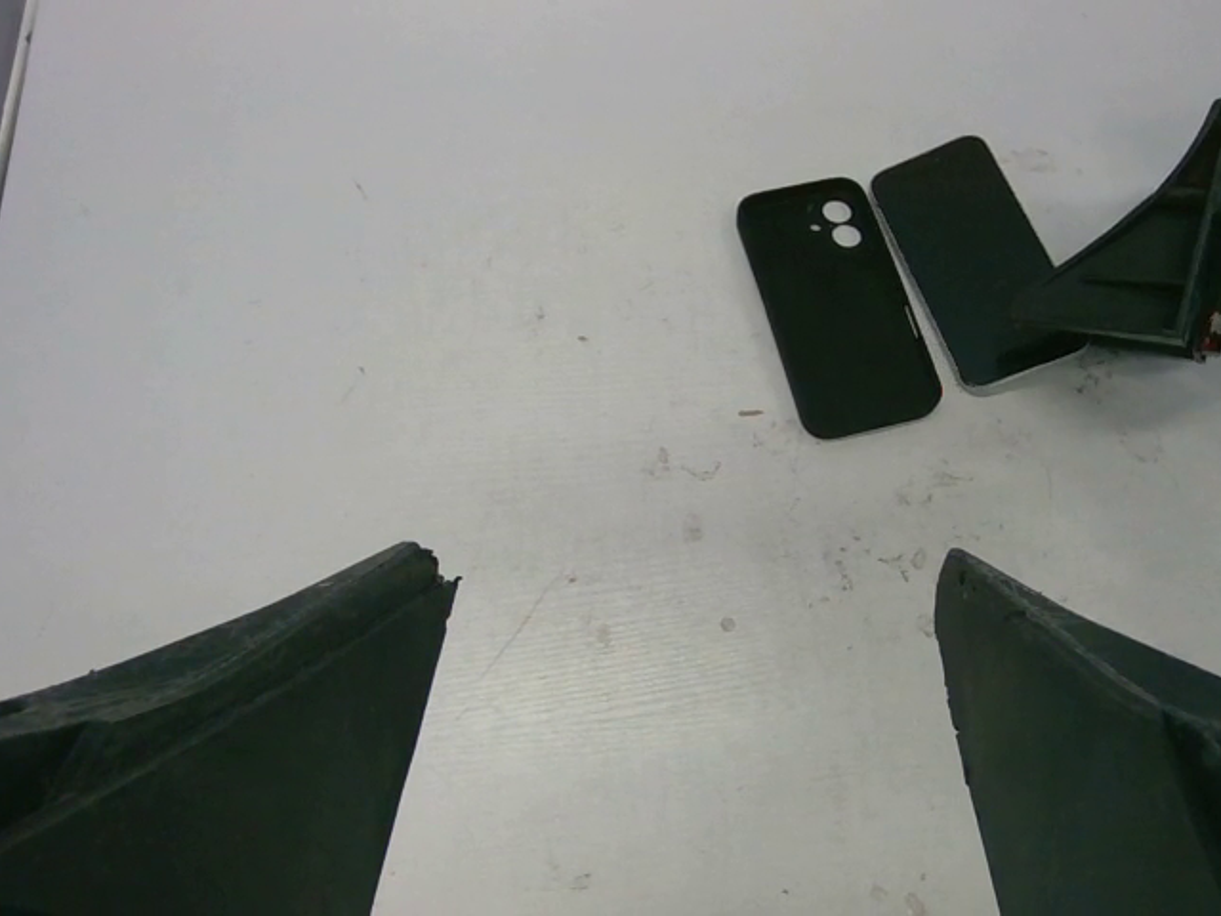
Operator: For a two-finger grasp, how wide is the black phone case seen at (865, 382)?
Robot: Around 3.0 in
